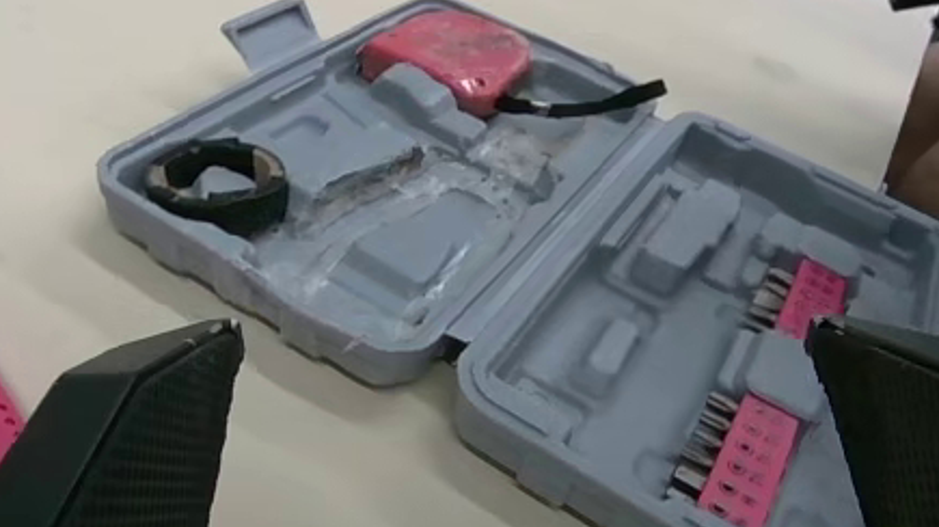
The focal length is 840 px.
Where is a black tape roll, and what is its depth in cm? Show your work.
Position in the image: (251, 210)
Edges: (155, 160), (286, 203)
Size in pixels = √((286 - 155)² + (203 - 160)²) = 138 px
Physical size ≈ 4.6 cm
Depth = focal length × physical size / size in pixels = 840 × 4.6 / 138 = 28.0 cm
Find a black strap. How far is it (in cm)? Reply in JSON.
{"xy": [514, 106], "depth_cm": 33.9}
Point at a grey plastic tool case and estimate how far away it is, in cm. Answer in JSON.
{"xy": [590, 253], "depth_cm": 27.3}
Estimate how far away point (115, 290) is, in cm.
24.3
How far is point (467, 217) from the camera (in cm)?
29.2
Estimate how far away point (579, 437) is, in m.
0.220
